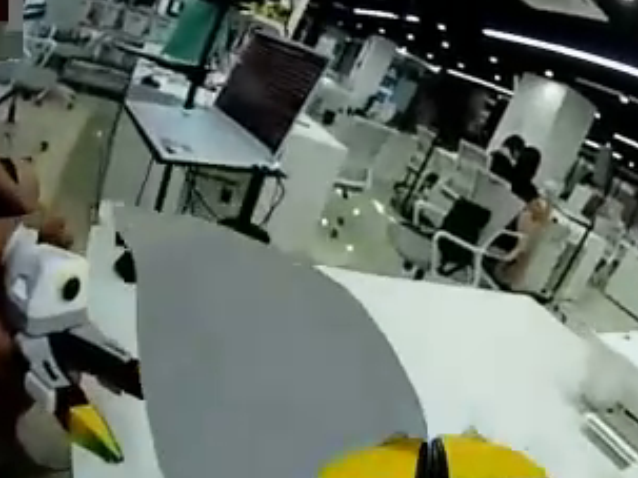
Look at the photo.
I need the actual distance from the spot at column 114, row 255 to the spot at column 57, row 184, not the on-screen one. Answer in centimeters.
The distance is about 201.7 centimeters.
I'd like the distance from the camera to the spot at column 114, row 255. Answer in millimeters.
The spot at column 114, row 255 sits about 650 millimeters away.
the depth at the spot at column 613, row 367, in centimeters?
It's 67.0 centimeters away.
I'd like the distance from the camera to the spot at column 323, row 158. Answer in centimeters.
Around 225.3 centimeters.
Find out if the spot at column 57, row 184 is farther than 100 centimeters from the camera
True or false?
True
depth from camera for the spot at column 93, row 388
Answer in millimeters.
Roughly 416 millimeters from the viewpoint.
